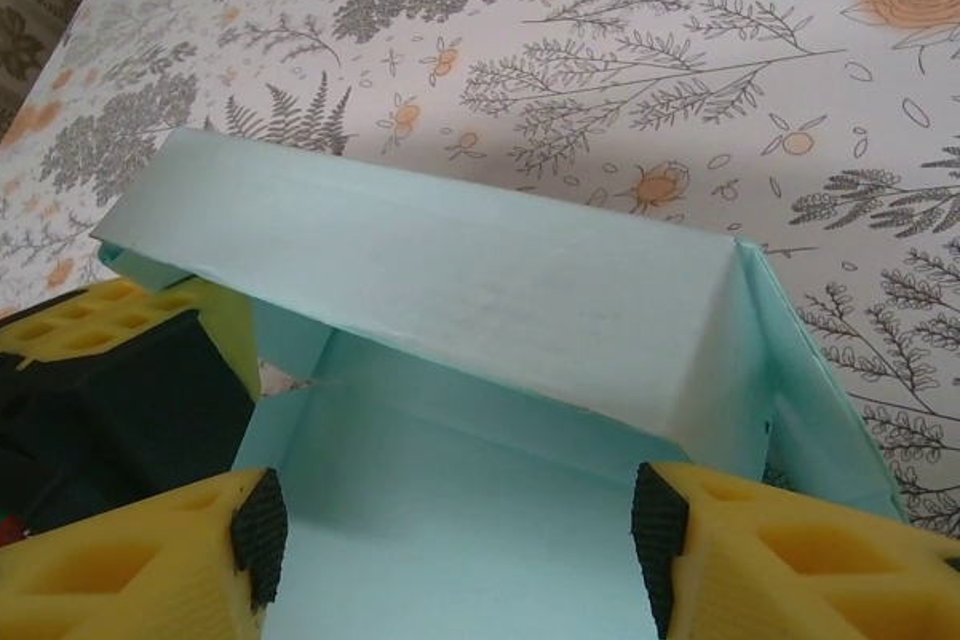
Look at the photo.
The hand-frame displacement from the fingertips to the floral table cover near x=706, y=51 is 10.1 cm to the right, 4.2 cm up and 18.9 cm forward.
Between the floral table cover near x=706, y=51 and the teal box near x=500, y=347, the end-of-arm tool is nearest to the teal box.
